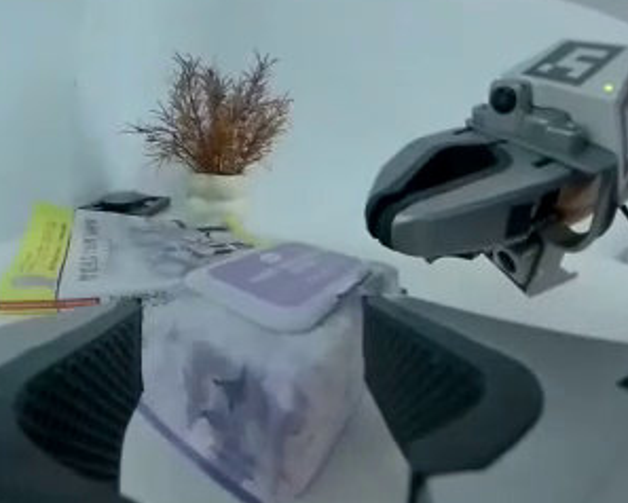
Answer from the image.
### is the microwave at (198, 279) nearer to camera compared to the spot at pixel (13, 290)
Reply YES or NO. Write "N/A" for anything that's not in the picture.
N/A

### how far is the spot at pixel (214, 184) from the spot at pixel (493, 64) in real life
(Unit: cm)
67.6 cm

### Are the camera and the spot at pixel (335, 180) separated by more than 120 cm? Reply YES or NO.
NO

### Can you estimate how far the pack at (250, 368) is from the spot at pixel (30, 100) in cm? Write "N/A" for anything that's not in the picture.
58.6 cm

